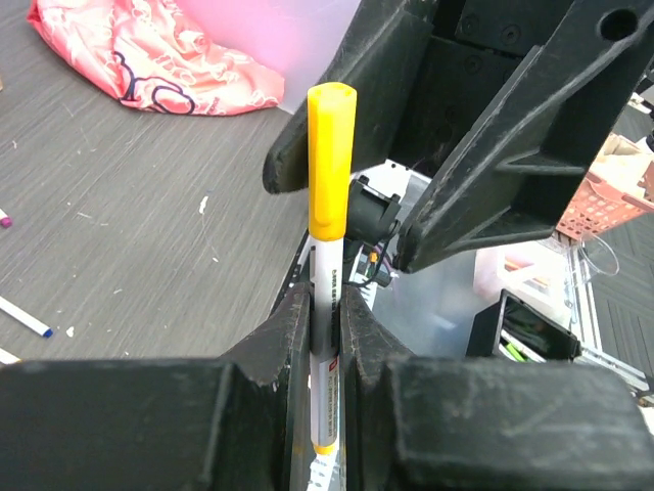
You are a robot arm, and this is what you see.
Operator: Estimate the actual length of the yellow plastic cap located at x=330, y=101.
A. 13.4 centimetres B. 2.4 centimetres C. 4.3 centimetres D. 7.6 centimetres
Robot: C. 4.3 centimetres
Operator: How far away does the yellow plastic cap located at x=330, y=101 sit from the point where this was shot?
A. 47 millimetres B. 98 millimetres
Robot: B. 98 millimetres
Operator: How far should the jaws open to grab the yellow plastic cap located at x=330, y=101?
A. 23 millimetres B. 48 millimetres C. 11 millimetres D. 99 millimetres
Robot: C. 11 millimetres
